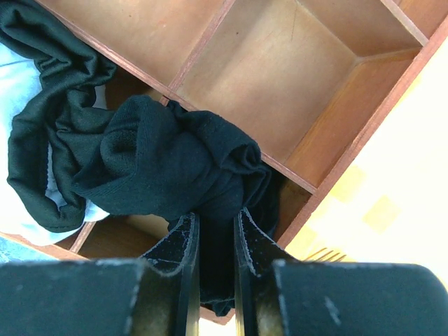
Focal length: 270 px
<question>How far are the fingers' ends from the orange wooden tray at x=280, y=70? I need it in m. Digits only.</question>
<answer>0.086</answer>
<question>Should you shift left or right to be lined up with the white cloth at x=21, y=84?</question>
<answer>left</answer>
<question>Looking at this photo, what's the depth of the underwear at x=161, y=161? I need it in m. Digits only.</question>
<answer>0.097</answer>
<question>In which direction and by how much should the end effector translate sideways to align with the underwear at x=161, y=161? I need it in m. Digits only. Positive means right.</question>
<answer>-0.020</answer>
